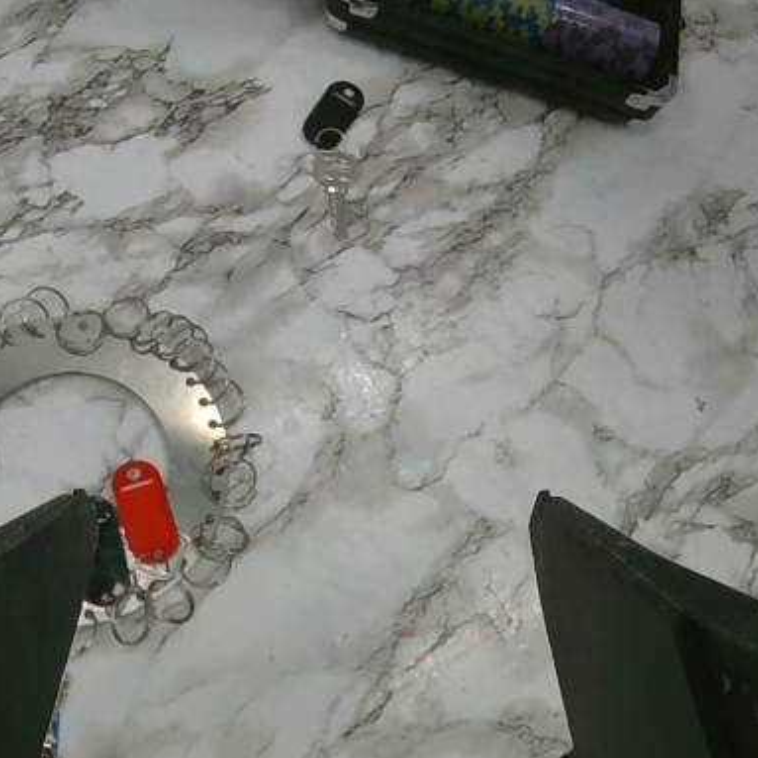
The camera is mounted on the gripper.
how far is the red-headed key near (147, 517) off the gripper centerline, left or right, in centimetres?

left: 8.1 cm

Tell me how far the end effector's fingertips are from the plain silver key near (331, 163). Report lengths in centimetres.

31.3 cm

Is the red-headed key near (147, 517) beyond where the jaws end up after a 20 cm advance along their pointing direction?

no

